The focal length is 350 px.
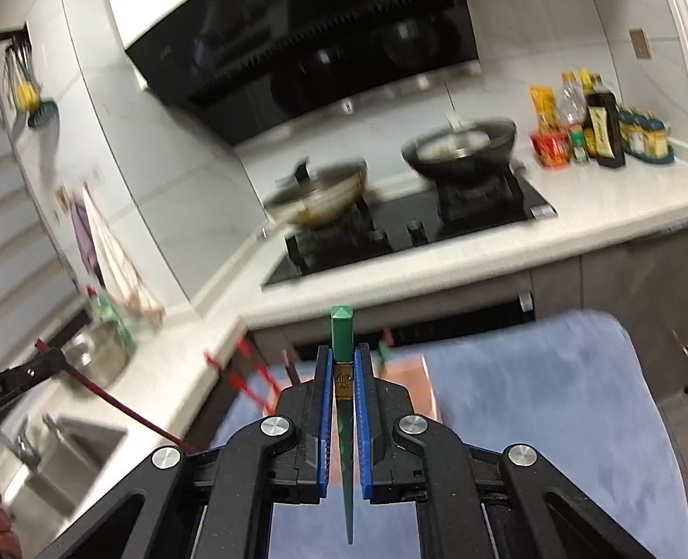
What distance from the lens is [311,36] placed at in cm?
77.7

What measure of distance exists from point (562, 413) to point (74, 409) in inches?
43.08

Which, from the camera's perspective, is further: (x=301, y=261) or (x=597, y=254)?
(x=301, y=261)

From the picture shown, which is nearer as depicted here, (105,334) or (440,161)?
(440,161)

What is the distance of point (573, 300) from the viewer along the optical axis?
66.7 centimetres

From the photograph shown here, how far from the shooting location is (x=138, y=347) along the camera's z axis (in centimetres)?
89.6

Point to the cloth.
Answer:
(542, 400)

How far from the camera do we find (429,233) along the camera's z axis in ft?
2.689

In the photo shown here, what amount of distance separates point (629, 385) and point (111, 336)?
1.079 m

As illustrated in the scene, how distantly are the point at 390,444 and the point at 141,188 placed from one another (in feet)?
3.005

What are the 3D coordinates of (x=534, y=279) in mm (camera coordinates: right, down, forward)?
(400, 3, 662)

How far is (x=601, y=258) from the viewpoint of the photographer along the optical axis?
0.600 metres

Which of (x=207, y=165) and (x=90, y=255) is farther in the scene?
(x=207, y=165)

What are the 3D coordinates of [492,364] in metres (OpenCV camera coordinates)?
(0.223, 0.130, 0.486)

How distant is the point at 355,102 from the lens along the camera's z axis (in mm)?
1009

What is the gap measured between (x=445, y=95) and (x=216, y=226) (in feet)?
2.789

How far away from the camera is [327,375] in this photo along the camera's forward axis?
0.339 feet

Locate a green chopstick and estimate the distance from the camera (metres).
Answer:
(341,338), 0.118 metres

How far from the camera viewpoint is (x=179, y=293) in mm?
865
